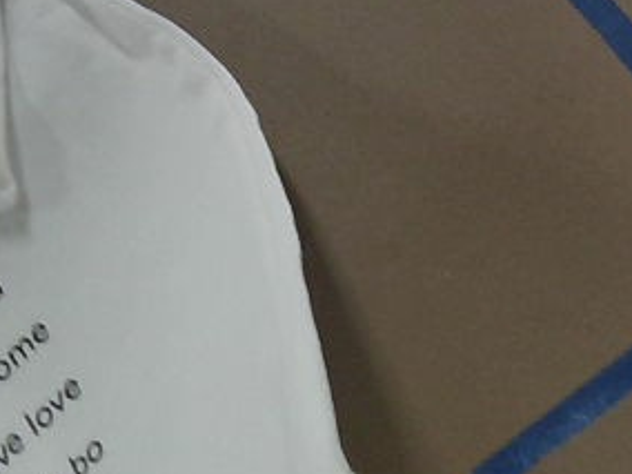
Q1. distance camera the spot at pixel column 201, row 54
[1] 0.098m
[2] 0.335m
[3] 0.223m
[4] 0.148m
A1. 2

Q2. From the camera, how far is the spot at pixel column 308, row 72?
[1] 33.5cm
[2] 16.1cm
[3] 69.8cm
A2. 1

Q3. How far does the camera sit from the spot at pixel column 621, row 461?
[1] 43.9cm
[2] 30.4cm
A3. 2

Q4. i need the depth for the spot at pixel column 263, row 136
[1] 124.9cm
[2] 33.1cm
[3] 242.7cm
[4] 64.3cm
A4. 2

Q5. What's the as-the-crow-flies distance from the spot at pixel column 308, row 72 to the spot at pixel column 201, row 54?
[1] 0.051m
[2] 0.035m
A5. 2

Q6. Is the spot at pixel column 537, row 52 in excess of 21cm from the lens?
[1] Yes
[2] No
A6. 1

